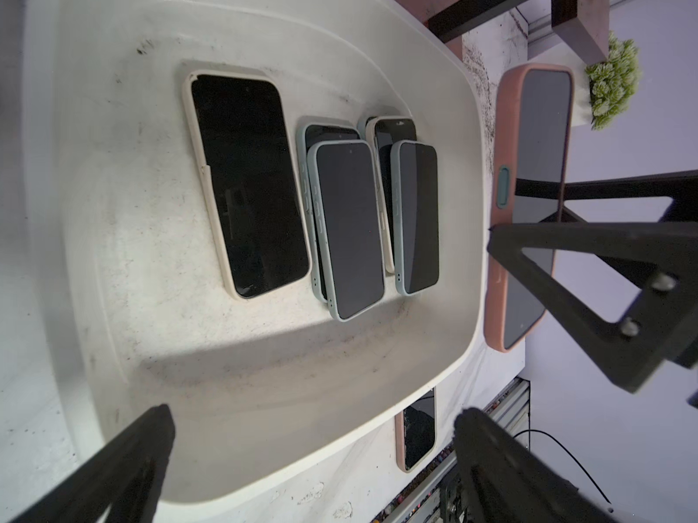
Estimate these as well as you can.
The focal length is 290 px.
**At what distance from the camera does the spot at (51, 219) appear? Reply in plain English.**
Roughly 88 millimeters from the viewpoint.

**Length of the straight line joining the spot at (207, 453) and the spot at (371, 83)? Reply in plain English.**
Around 310 millimeters.

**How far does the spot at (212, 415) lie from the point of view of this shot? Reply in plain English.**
It's roughly 187 millimeters from the lens.

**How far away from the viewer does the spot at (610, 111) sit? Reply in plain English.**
Roughly 486 millimeters.

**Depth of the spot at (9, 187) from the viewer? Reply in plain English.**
Roughly 130 millimeters.

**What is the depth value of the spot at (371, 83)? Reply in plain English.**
288 millimeters.

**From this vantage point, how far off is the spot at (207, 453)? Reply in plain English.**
Looks like 157 millimeters.

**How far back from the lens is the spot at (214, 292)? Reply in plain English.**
It's roughly 206 millimeters from the lens.

